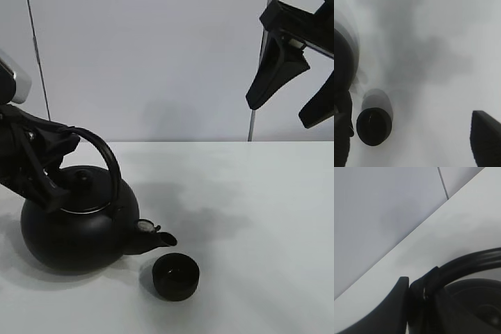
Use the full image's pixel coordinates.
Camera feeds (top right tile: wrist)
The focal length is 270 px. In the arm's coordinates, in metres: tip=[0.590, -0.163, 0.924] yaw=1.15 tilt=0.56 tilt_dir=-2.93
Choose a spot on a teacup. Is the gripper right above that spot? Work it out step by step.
Teacup: pixel (373, 125)
Spot straight below the gripper: (470, 112)
Gap right in the image ≈ -0.111 m
Gap up in the image ≈ -0.017 m
Image right, in the arm's axes = (cos(yaw), sin(yaw)) = (cos(1.15), sin(1.15)) = (0.408, 0.913)
Image up, in the arm's axes = (-sin(yaw), cos(yaw)) = (-0.913, 0.408)
Move = gap right · image right + gap up · image up = -0.111 · (0.408, 0.913) + (-0.017) · (-0.913, 0.408) = (-0.030, -0.108) m
New position = tip + move = (0.590, -0.163) + (-0.030, -0.108) = (0.560, -0.271) m
Length of the move = √((-0.030)² + (-0.108)²) = 0.112 m
Lined up (within 0.02 m)? 0.112 ≥ 0.02, so no
